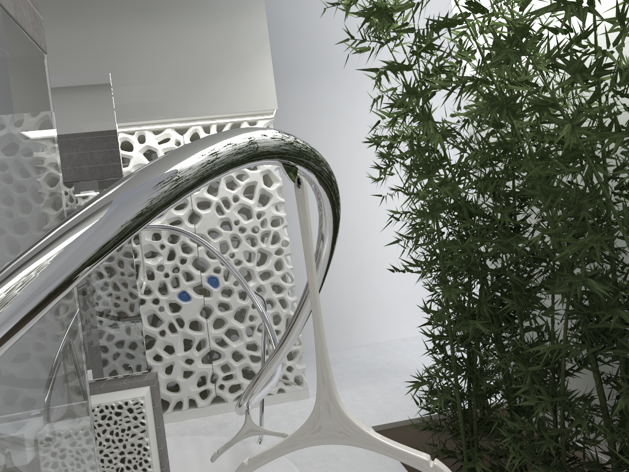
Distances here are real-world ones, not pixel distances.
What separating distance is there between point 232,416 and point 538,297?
3.66 m

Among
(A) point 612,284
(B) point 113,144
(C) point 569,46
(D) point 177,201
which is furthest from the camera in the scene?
(B) point 113,144

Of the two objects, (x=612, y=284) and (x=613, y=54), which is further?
(x=613, y=54)

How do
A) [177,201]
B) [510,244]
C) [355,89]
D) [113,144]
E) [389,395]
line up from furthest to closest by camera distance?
[355,89] > [389,395] > [113,144] > [510,244] > [177,201]

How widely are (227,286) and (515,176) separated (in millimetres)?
3567

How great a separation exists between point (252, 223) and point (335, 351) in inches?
122

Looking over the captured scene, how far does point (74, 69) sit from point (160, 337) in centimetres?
283

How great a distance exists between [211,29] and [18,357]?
4.79m

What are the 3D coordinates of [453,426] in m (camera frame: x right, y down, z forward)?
(0.90, 1.24, 3.54)

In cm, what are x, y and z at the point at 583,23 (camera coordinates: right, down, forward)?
(106, -84, 214)

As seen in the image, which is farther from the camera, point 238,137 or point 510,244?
point 510,244

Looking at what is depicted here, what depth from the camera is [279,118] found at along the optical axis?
8.31m

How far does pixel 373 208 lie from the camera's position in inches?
335

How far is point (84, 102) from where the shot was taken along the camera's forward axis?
355 centimetres

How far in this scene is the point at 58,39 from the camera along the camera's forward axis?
5279 millimetres

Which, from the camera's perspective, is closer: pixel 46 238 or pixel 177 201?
pixel 46 238

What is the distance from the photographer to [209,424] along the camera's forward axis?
18.2 ft

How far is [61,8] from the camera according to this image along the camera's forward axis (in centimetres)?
529

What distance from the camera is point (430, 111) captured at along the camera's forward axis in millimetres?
2875

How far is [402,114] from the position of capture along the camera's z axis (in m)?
3.14

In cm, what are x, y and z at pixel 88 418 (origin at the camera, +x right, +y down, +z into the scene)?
(-80, 65, 192)

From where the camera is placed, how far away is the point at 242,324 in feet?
19.5

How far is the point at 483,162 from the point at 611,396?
69.1 inches
